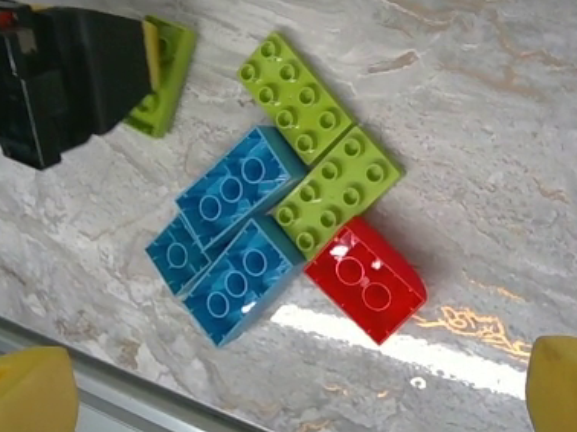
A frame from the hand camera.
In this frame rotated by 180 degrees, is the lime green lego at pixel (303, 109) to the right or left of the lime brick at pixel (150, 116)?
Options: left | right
left
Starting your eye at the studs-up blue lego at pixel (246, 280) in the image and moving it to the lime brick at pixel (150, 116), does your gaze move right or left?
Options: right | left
left
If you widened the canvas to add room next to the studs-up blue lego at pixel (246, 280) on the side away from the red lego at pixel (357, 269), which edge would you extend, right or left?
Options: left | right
left
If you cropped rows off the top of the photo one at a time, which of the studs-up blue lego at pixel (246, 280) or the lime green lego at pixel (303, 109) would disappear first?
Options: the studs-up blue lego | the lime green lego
the lime green lego
